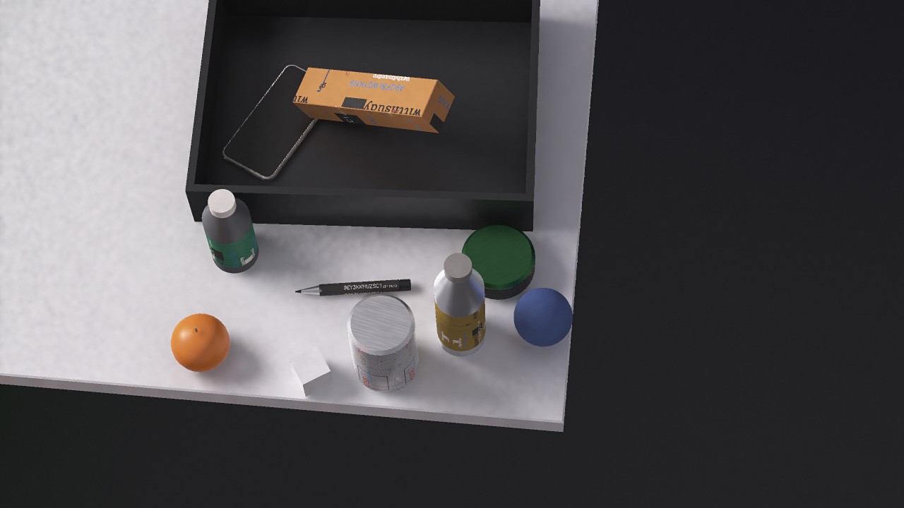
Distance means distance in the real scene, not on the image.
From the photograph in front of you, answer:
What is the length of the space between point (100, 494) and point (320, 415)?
0.356m

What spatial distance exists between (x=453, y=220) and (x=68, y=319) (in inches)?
18.06

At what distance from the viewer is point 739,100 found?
3287mm

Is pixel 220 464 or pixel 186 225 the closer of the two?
pixel 186 225

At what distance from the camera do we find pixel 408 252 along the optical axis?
2290 millimetres

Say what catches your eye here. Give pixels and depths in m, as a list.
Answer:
- phone (271, 129): 2.358 m
- bottle (229, 232): 2.202 m

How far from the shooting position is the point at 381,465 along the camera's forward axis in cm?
300.8

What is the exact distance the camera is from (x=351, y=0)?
2.402m

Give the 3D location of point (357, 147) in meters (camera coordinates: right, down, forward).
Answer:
(-0.113, -0.128, 2.353)

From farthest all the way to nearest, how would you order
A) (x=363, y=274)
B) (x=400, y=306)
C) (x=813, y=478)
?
(x=813, y=478) → (x=363, y=274) → (x=400, y=306)

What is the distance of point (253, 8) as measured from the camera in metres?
2.427

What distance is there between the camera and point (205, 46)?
7.673 ft

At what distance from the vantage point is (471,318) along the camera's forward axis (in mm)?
2144

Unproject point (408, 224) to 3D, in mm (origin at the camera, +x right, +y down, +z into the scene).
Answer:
(-51, -34, 2297)

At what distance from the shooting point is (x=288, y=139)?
2.351m

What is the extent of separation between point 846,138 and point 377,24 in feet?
3.641

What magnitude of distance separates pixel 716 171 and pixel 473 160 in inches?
38.45

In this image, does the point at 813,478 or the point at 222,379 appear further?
the point at 813,478
